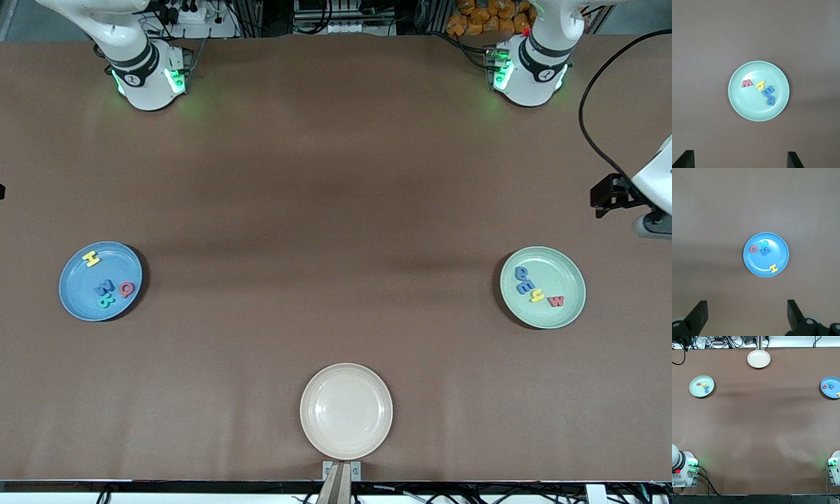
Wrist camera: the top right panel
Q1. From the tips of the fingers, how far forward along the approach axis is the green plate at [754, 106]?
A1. Around 38.6 centimeters to go.

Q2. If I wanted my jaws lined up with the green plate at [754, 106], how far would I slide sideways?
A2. Approximately 2.1 centimeters right.

